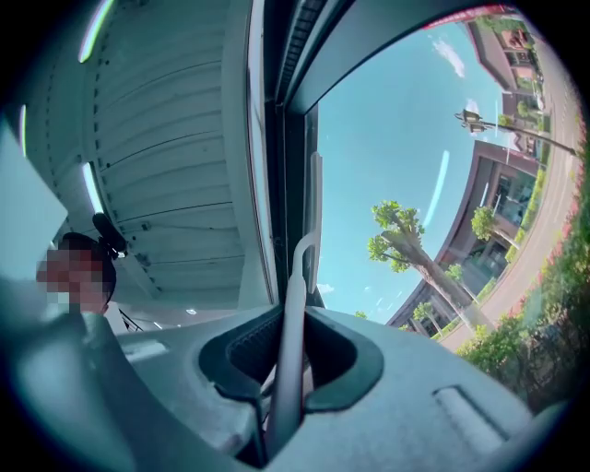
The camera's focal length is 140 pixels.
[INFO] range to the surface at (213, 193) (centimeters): 119.6
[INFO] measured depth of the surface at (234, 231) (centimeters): 144.4
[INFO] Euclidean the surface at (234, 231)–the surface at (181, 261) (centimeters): 91.0
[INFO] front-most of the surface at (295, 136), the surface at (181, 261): surface at (295, 136)
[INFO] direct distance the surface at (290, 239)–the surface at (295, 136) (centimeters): 28.3
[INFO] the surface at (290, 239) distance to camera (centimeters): 42.5
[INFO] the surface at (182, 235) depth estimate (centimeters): 133.2
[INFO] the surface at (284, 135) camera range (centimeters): 27.9
